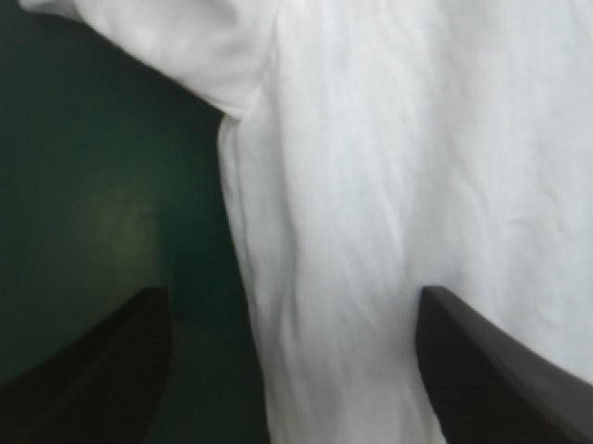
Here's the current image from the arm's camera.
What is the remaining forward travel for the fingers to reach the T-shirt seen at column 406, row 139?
The approach-axis offset between the TCP and the T-shirt seen at column 406, row 139 is 12 millimeters.
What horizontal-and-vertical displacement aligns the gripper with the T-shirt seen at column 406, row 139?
Lining up the fingers on the T-shirt seen at column 406, row 139 means moving them 27 millimeters to the right and 45 millimeters up.
